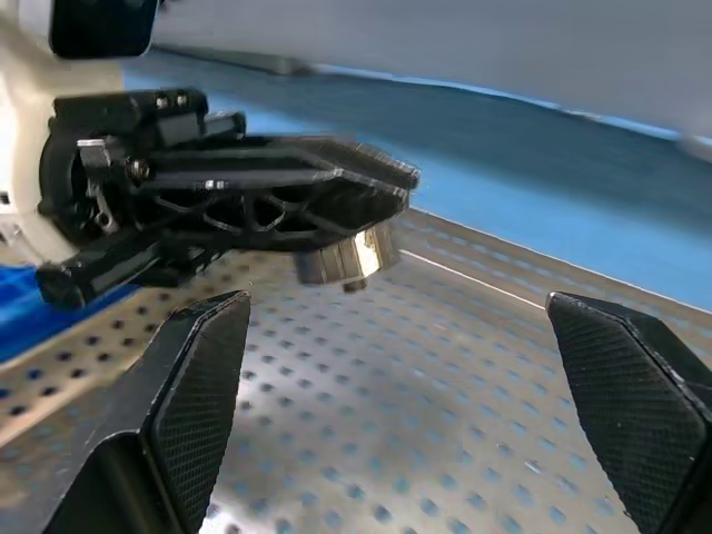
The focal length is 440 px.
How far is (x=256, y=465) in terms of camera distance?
8.12 inches

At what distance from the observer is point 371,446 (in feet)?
0.692

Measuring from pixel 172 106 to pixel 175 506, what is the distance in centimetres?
11.5

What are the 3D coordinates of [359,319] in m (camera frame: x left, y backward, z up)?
(-0.007, -0.277, -0.033)

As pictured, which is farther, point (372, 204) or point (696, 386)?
point (372, 204)

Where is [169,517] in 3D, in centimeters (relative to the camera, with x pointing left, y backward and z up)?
(2.6, -6.4, -3.7)

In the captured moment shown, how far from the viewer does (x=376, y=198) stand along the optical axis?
0.391 ft

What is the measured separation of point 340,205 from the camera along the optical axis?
4.68 inches

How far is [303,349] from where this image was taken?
0.854 feet

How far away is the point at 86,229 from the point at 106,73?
50 millimetres

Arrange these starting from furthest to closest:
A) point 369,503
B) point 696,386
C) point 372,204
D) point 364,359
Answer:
point 364,359 → point 369,503 → point 372,204 → point 696,386

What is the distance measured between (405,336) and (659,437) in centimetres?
19.9

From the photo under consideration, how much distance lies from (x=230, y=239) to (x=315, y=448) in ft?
0.424

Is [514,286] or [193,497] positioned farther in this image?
[514,286]

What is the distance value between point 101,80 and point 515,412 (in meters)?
0.226

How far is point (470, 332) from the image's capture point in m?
0.264

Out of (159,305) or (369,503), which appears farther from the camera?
(159,305)

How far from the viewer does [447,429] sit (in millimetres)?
215

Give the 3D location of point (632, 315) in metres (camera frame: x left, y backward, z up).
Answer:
(-0.053, -0.080, -0.009)

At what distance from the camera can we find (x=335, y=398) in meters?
0.233

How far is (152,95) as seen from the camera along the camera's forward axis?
0.427ft

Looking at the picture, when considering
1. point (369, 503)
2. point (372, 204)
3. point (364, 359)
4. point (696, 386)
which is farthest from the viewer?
point (364, 359)

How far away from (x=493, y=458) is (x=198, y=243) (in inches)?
6.50
